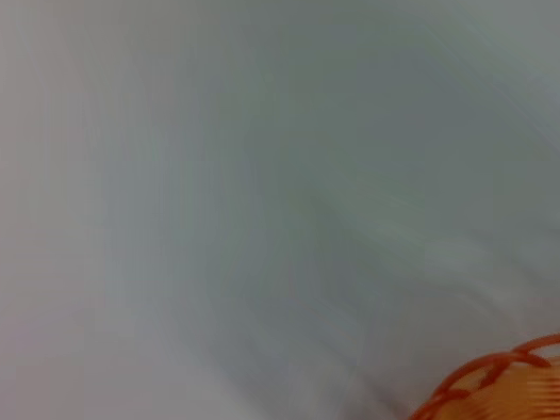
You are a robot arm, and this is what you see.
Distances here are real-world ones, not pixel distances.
line length point x=376, y=386 to point x=194, y=388 ... 0.066 m
point x=270, y=244 distance from lens ... 0.253 m
point x=148, y=198 depth (from camera) ... 0.257 m
point x=376, y=386 z distance from camera ... 0.238 m
camera range to point x=166, y=398 ... 0.234 m
point x=148, y=198 → point x=121, y=87 length ... 0.051 m
point x=194, y=388 z distance from camera ... 0.235 m
